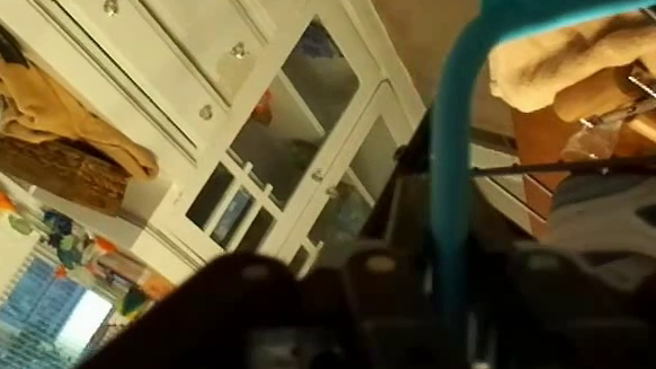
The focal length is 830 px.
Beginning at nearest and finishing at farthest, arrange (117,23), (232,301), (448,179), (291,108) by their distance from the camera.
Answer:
(232,301)
(448,179)
(117,23)
(291,108)

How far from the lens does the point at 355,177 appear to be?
9.319 feet

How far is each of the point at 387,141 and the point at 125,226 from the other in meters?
1.12

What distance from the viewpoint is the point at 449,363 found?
9.8 cm

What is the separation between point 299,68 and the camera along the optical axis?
8.299ft

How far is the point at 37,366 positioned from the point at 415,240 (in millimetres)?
2719

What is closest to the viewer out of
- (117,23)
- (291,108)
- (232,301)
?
(232,301)

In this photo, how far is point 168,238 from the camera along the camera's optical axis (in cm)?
215.4

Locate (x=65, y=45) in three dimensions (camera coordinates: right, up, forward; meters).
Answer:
(-0.555, 0.294, 1.707)

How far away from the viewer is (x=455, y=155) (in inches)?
5.60

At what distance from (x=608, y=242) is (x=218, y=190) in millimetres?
2062

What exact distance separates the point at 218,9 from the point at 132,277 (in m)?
0.80

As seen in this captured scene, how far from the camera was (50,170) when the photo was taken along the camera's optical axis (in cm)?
191.4

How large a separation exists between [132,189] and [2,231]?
0.44 m

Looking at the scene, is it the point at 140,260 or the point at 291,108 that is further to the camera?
the point at 291,108

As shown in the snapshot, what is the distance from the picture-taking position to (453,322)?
142 millimetres

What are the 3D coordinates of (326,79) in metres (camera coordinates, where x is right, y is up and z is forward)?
(-0.008, 0.340, 2.661)

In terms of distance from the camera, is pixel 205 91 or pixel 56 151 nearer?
pixel 56 151

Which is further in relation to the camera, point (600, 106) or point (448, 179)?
point (600, 106)

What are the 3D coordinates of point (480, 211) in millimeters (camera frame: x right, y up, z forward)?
(28, -5, 155)

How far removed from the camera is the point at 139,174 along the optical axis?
2.00 metres

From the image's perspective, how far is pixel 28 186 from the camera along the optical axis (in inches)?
83.91

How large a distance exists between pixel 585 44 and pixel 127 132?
1333 mm
